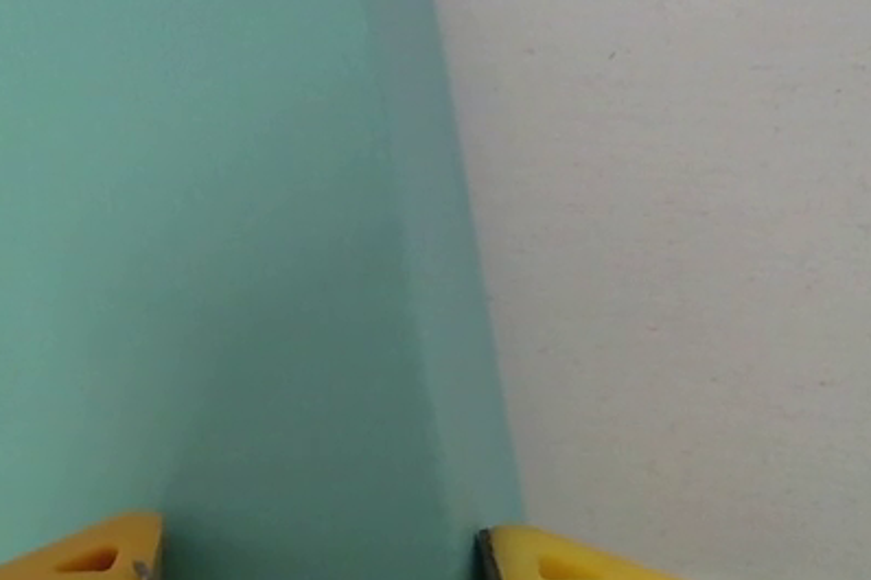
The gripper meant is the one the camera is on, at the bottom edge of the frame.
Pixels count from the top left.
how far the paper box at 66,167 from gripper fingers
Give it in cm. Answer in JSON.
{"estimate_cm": 5.5}

